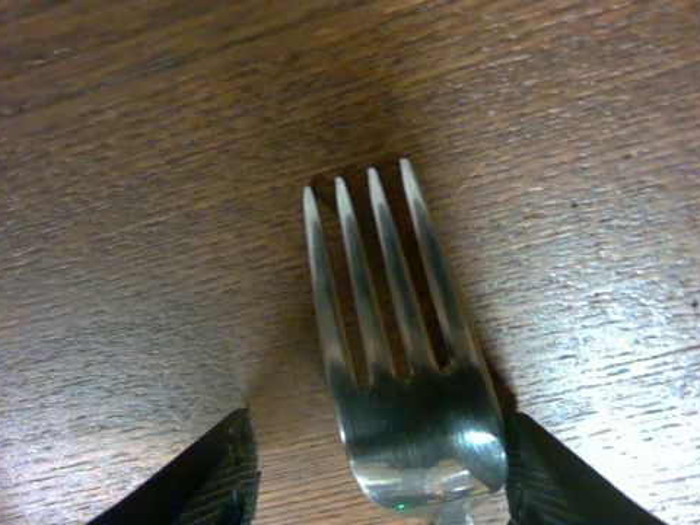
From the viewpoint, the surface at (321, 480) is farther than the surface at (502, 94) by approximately 3.0 centimetres.
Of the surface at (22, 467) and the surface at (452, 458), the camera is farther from the surface at (22, 467).
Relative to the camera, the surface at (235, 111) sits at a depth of 7.6 centimetres.
